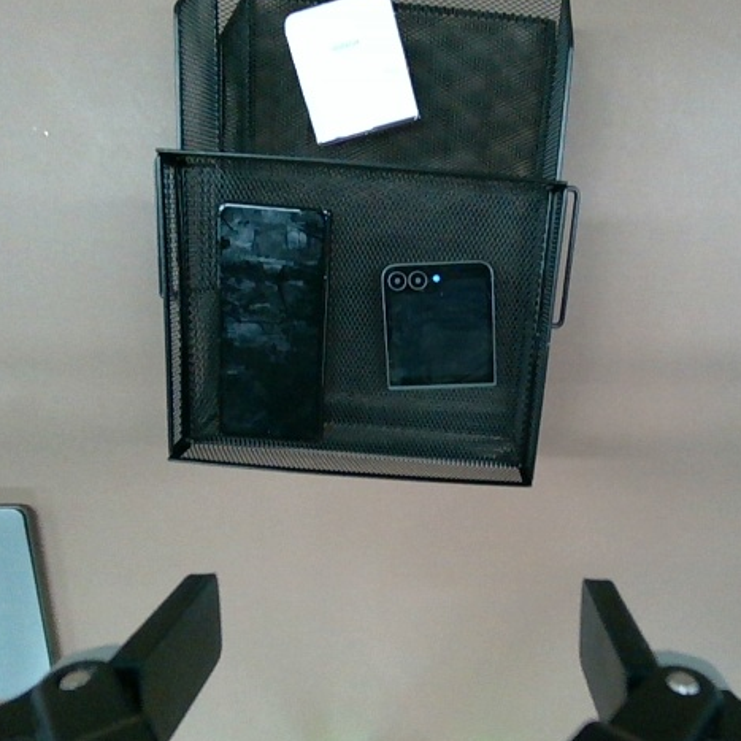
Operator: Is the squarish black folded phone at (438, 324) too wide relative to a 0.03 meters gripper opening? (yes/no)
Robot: Yes
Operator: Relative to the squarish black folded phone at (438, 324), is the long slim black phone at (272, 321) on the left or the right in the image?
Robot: left
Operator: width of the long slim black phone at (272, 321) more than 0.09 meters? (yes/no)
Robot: No
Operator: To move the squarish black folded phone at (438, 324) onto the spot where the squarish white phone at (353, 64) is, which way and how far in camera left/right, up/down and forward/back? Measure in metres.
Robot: 0.064 to the left, then 0.195 up, then 0.051 forward
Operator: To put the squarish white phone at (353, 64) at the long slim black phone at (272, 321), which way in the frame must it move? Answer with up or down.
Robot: down
